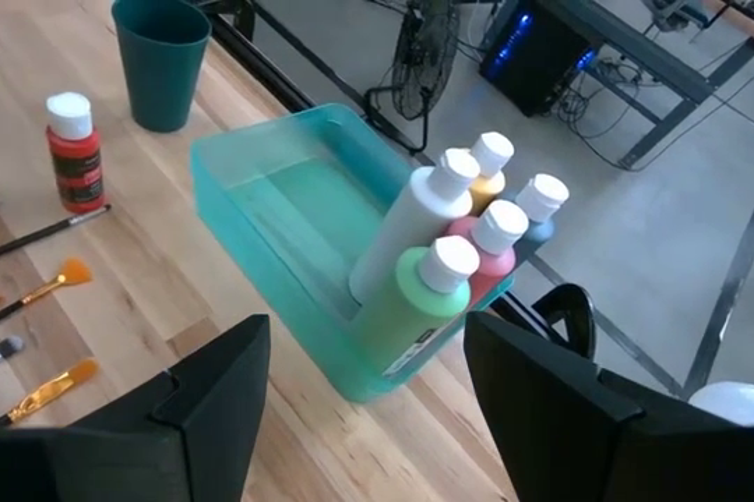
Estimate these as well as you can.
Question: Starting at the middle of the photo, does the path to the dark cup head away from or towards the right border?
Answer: away from

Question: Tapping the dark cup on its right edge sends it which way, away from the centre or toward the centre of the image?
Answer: away from the centre

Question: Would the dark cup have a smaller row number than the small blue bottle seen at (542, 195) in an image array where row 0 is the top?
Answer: yes

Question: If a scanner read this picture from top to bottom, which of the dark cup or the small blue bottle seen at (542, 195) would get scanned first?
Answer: the dark cup

